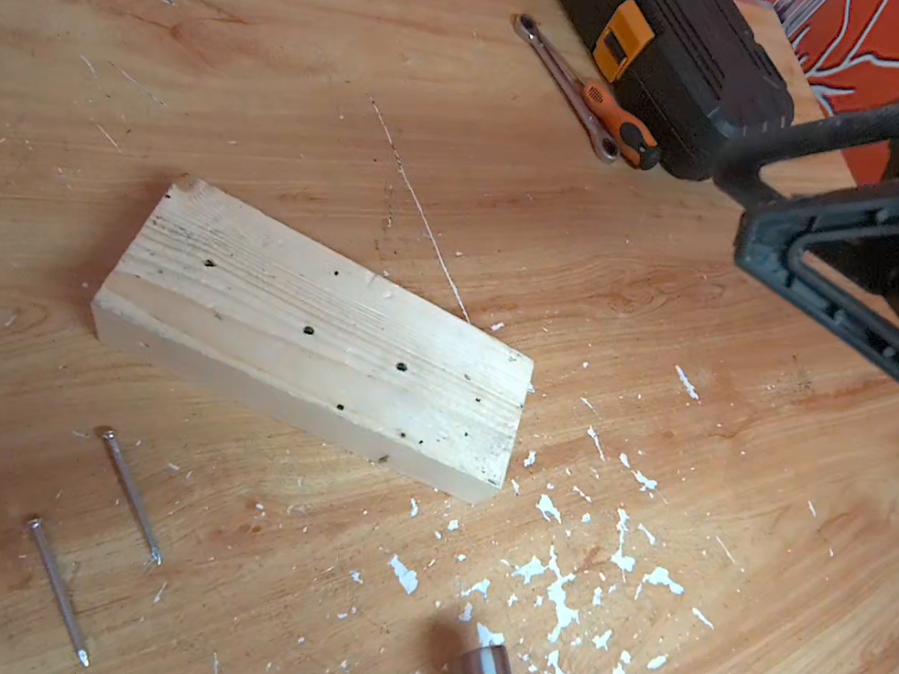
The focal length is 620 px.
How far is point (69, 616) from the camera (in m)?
0.251
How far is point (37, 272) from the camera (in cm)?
29.1
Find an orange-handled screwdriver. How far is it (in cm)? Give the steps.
Location: (624, 126)
Opposite edges: (592, 80), (652, 167)
Apparent size = √((652 - 592)² + (167 - 80)²) = 106 px
True size ≈ 8.6 cm
Depth = focal length × true size / apparent size = 620 × 8.6 / 106 = 50.3 cm
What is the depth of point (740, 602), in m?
0.421
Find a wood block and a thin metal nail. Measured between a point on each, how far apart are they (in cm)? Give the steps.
Wood block: pixel (227, 298), depth ≈ 28.9 cm
Thin metal nail: pixel (105, 432), depth ≈ 28.2 cm
Offset across the image ≈ 7.8 cm
Depth offset = 28.9 - 28.2 = 0.7 cm
Total distance = √(offset across the image² + depth offset²) = √(7.8² + 0.7²) = 7.8 cm
